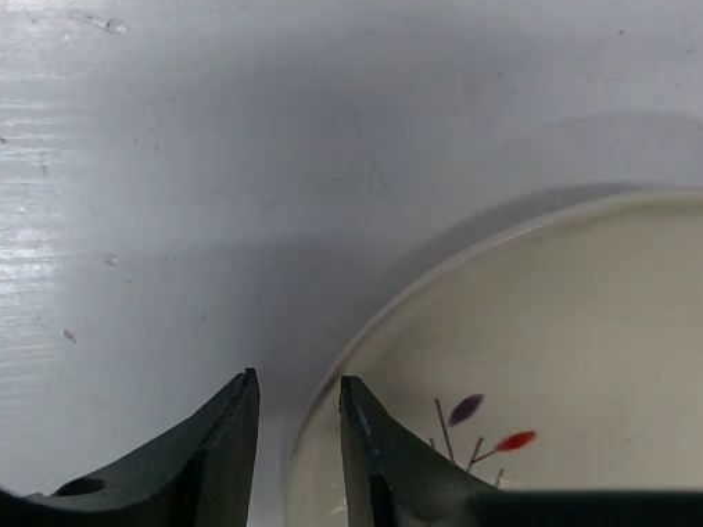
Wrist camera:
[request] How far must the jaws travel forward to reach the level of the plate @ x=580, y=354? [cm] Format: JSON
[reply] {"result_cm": 2.2}
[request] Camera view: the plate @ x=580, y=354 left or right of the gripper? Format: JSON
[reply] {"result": "right"}
